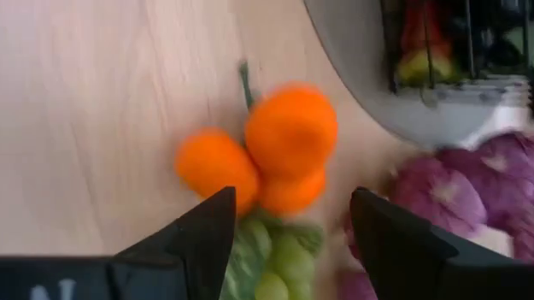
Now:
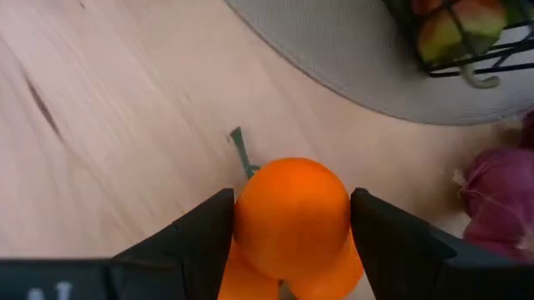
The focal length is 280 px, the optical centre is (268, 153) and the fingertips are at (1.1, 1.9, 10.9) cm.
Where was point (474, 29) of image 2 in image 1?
[436, 66]
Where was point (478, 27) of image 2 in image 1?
[438, 67]
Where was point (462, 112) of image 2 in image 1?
[406, 128]
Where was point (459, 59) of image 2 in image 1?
[421, 83]
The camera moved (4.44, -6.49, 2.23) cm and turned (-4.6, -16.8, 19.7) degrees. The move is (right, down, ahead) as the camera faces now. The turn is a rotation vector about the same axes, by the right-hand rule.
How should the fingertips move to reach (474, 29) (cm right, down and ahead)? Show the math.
In image 1: (436, 66)
Lens distortion: small
With the camera's turn undone = (436, 66) rotated by (4.6, 16.8, -19.7) degrees = (524, -70)
Parallax in y = -70 - 29 = -99 px
Pixels from centre = -70 - 153 = -223 px
Depth = (focal length × move down - pixels from centre × move ahead) / parallax = (280 × (-6.49) - (-223) × 2.23) / (-99) = (-1817.2 - (-497.29)) / (-99) = -1319.91 / (-99) = 13.3 cm
Right of the camera ≈ 10.0 cm
Down from the camera ≈ -6.0 cm
Offset = (right, down, depth) - fingertips = (10.0, -6.0, 13.3) - (1.1, 1.9, 10.9) = (8.9, -7.9, 2.4) cm
Would the fingertips close on that exact spot? no
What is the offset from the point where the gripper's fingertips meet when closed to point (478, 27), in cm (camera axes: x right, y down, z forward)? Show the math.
In image 1: (438, 67)
Lens distortion: small
With the camera's turn undone = (438, 67) rotated by (4.6, 16.8, -19.7) degrees = (528, -70)
Parallax in y = -70 - 27 = -97 px
Pixels from centre = -70 - 153 = -223 px
Depth = (focal length × move down - pixels from centre × move ahead) / parallax = (280 × (-6.49) - (-223) × 2.23) / (-97) = (-1817.2 - (-497.29)) / (-97) = -1319.91 / (-97) = 13.6 cm
Right of the camera ≈ 10.4 cm
Down from the camera ≈ -6.2 cm
Offset = (right, down, depth) - fingertips = (10.4, -6.2, 13.6) - (1.1, 1.9, 10.9) = (9.3, -8.1, 2.7) cm
Would the fingertips close on that exact spot? no
